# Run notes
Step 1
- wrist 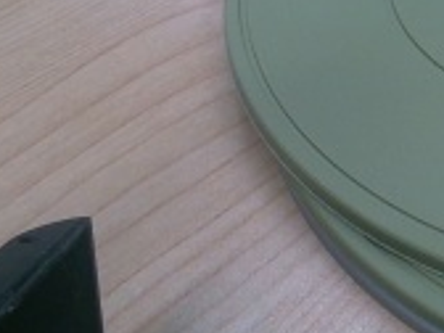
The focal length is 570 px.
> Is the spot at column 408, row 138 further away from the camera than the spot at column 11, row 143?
No
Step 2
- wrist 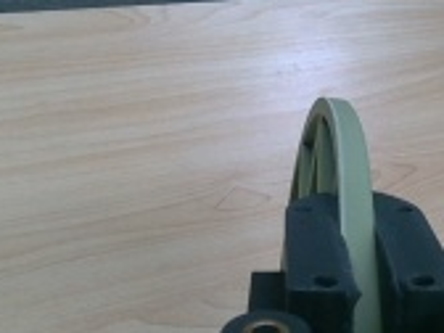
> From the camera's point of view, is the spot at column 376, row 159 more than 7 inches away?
Yes
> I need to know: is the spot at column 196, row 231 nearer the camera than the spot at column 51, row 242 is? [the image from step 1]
No
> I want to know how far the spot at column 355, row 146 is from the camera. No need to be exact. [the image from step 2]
4 inches
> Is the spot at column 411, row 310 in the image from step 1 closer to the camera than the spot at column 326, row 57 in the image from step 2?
Yes
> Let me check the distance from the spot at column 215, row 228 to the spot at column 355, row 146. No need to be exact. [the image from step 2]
7 inches
